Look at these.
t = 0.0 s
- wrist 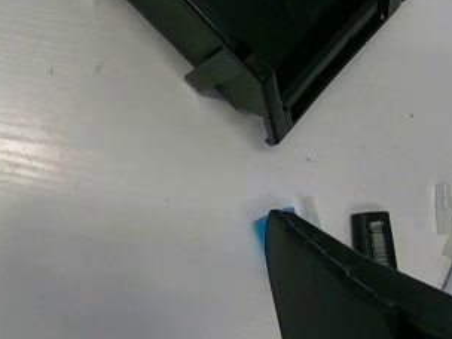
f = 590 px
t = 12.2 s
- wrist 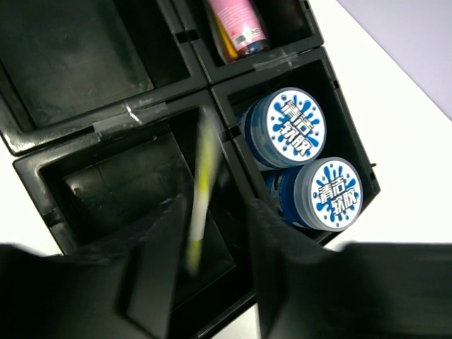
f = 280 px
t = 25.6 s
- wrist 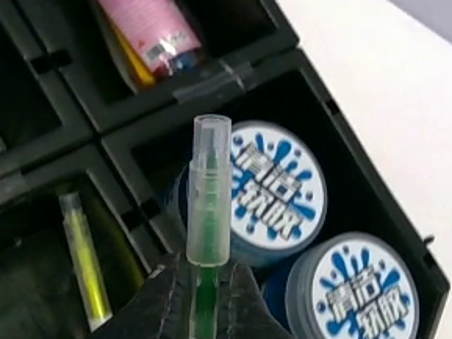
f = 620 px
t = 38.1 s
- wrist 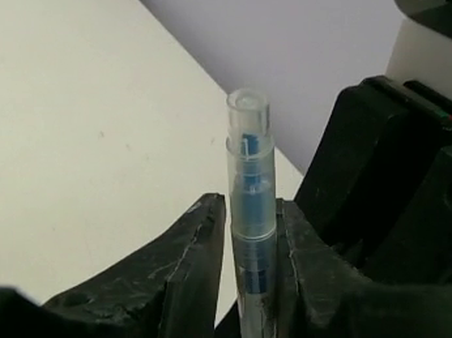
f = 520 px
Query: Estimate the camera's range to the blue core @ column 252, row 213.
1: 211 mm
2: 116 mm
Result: 2
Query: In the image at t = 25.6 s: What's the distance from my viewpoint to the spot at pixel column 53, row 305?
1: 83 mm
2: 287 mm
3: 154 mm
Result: 2
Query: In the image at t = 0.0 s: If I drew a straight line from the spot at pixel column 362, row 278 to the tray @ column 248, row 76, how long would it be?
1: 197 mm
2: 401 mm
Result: 1
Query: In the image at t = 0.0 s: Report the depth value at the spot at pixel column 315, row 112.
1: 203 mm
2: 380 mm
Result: 2
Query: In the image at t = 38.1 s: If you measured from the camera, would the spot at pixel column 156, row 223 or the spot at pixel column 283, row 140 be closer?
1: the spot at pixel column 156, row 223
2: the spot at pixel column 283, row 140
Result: 1
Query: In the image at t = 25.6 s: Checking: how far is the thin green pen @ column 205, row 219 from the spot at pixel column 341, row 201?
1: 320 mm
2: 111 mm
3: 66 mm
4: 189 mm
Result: 4
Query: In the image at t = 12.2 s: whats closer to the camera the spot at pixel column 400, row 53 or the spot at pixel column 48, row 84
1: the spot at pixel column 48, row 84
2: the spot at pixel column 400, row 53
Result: 1
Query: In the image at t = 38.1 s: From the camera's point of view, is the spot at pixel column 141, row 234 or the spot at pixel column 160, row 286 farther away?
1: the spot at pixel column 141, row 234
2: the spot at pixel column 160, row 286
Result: 1
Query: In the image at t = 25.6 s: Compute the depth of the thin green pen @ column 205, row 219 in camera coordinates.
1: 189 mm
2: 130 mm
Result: 2
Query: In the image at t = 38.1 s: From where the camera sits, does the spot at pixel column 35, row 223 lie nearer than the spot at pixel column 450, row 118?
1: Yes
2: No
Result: 2
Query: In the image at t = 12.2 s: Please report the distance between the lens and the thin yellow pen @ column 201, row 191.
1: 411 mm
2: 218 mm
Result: 2
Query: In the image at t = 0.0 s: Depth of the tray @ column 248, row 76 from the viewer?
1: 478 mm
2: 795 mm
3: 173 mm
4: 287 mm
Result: 4
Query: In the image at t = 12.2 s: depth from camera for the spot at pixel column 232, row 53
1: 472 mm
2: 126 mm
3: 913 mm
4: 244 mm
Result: 4
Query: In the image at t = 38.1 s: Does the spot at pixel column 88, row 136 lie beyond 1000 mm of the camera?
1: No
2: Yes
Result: 1
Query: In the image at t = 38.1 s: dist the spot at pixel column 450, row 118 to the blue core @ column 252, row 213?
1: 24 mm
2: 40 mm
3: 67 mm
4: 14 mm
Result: 3
